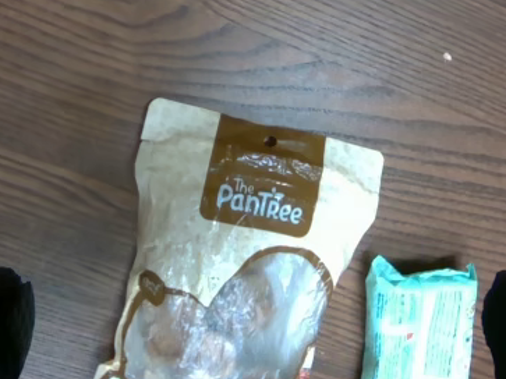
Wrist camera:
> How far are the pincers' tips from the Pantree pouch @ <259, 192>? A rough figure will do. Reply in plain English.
The gap from the gripper tips to the Pantree pouch @ <259, 192> is around 0.17 meters.
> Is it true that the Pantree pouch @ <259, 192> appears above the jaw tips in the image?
Yes.
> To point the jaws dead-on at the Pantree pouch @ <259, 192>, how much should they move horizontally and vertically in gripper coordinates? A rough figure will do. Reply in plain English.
To line the gripper up with the Pantree pouch @ <259, 192> in its own frame, it should move 0.01 meters right and 0.08 meters down.
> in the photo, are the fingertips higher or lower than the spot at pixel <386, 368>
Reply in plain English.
In the photo, the fingertips appear higher than the spot at pixel <386, 368>.
